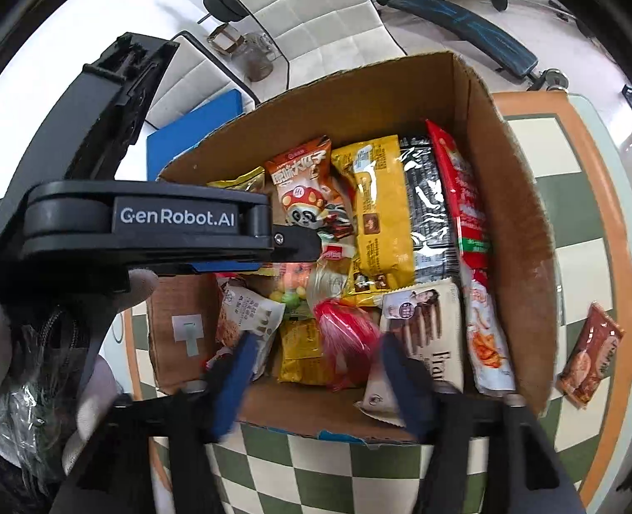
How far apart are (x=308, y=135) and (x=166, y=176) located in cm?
18.8

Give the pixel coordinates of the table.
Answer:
[577,187]

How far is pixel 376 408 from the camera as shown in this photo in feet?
0.461

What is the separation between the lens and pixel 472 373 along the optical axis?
0.434ft

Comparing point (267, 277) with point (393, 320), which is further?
point (267, 277)

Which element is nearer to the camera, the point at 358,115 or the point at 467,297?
the point at 467,297

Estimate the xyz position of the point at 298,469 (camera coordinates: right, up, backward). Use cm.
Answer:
(-2.4, -28.5, -26.0)

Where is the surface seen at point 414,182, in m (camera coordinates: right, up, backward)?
(0.085, 0.066, -0.207)

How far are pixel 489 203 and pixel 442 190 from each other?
45 millimetres

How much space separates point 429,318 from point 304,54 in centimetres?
113.0

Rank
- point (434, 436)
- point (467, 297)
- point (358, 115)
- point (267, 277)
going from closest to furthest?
point (434, 436) < point (467, 297) < point (358, 115) < point (267, 277)

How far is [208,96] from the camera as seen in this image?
32.58 inches

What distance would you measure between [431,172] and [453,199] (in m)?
0.035

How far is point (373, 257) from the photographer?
215 millimetres

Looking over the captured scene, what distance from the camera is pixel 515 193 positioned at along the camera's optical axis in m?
0.130

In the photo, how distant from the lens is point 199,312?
0.310 meters

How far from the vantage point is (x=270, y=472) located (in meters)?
0.275

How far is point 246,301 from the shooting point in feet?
0.860
